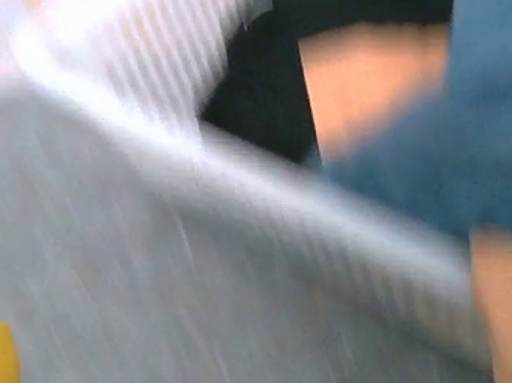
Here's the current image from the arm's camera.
Locate the basket with one point.
Answer:
column 160, row 44
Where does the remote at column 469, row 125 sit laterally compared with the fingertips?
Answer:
Remote not visible.
